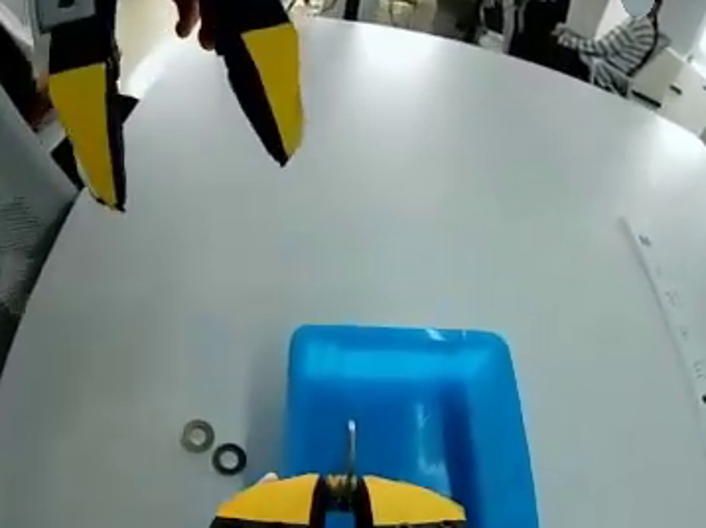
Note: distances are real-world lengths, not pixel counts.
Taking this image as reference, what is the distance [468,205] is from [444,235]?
53mm

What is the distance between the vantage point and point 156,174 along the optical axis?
34.3 centimetres

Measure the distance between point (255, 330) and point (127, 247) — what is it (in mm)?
126

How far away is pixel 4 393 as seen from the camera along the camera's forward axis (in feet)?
0.646

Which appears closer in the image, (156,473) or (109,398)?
(156,473)

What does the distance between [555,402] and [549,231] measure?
18.3cm

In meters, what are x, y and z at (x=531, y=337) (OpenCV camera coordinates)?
(0.137, 0.055, 0.296)

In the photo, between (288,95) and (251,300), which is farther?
(251,300)

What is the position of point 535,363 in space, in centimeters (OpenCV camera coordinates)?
(13.5, 7.2, 28.2)

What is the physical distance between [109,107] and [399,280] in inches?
9.42

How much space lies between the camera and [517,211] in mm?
389

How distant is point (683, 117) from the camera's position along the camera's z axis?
3089 mm

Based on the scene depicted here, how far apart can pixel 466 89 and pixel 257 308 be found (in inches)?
18.02

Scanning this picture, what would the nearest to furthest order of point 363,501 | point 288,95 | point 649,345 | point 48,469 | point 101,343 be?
1. point 363,501
2. point 288,95
3. point 48,469
4. point 101,343
5. point 649,345

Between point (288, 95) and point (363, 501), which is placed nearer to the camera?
point (363, 501)

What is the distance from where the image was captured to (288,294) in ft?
0.936

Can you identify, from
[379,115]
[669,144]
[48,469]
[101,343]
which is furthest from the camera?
[669,144]

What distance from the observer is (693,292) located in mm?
376

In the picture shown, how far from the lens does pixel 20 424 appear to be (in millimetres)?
188

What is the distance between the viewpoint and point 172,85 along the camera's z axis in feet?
1.465

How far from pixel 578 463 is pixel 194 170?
1.284 feet

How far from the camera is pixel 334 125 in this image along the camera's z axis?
0.429 meters

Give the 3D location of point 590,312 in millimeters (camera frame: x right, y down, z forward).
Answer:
(209, 40, 323)
